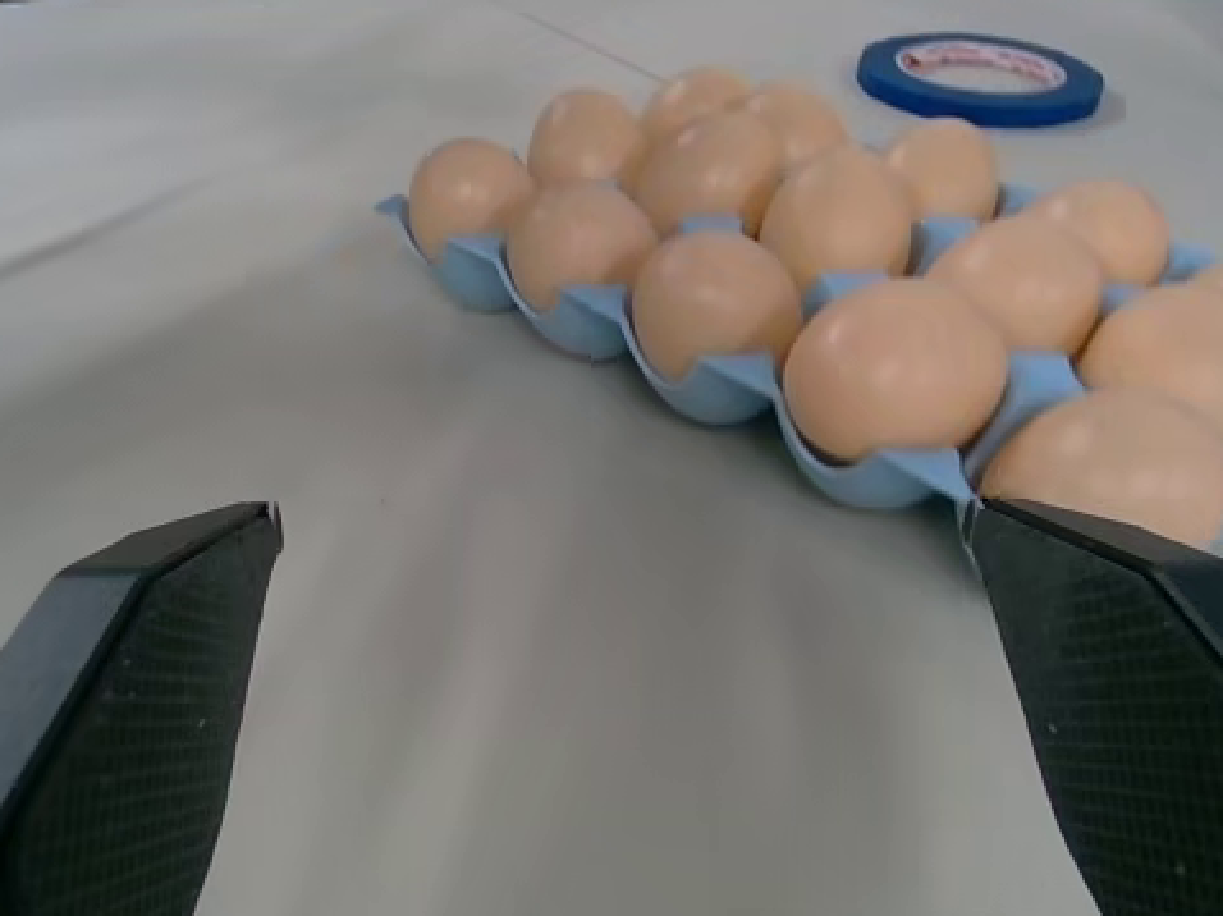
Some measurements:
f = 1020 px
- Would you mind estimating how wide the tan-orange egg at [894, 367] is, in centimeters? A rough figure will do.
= 5
